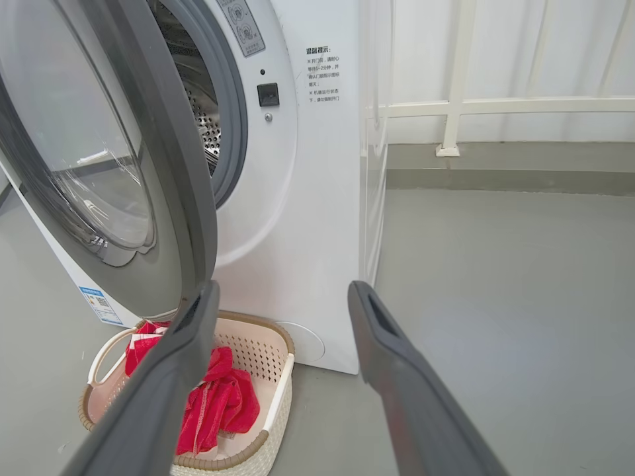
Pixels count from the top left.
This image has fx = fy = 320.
[request] What's the distance to the printed notice at (321, 58) from the camera position (millimetres)?
[reply] About 299 mm.
[request] Measure the width of the printed notice at (321, 58) from the image. [millimetres]
[reply] About 32 mm.
[request] Which has the larger distance to the camera, the basket or the white railing?
[reply] The white railing.
